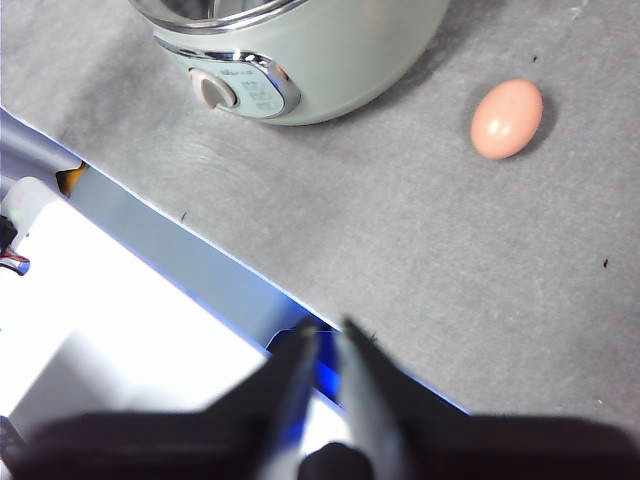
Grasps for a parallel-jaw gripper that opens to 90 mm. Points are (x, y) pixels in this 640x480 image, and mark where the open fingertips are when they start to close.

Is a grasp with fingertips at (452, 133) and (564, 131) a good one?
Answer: Yes

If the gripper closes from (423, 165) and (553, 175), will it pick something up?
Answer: No

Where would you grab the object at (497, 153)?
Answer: [[458, 133], [558, 125]]

